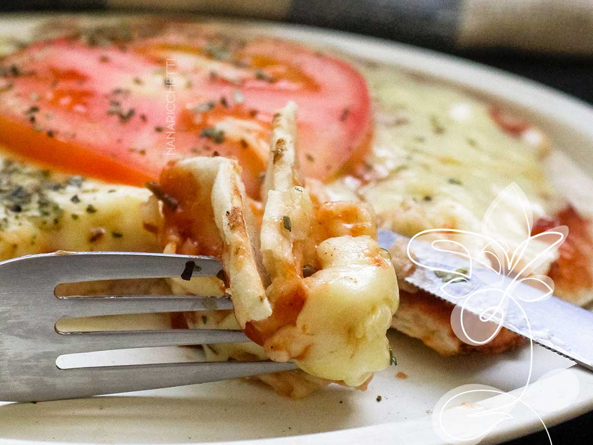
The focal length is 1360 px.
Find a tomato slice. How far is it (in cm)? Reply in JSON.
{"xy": [168, 102], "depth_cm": 26.4}
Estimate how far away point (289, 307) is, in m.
0.204
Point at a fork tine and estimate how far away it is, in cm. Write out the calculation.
Location: (151, 376)
Opposite edges: (34, 396), (293, 364)
Size in pixels = √((293 - 34)² + (396 - 364)²) = 261 px
Actual size ≈ 4.1 cm
Depth = focal length × actual size / size in pixels = 1360 × 4.1 / 261 = 21.4 cm
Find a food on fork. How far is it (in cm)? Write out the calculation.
Location: (290, 262)
Opposite edges: (202, 158), (380, 368)
Size in pixels = √((380 - 202)² + (368 - 158)²) = 275 px
Actual size ≈ 4.2 cm
Depth = focal length × actual size / size in pixels = 1360 × 4.2 / 275 = 20.8 cm
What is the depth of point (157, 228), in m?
0.231
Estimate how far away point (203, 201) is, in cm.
22.4
